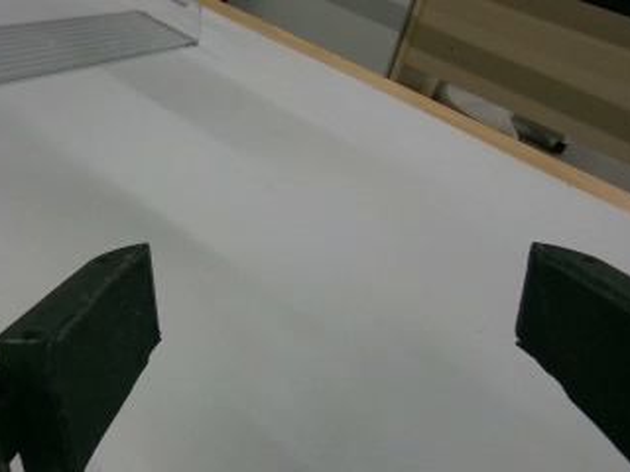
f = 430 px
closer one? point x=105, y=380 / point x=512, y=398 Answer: point x=105, y=380
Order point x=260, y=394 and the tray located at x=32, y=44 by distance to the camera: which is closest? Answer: point x=260, y=394
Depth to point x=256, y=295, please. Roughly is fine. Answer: 209 mm
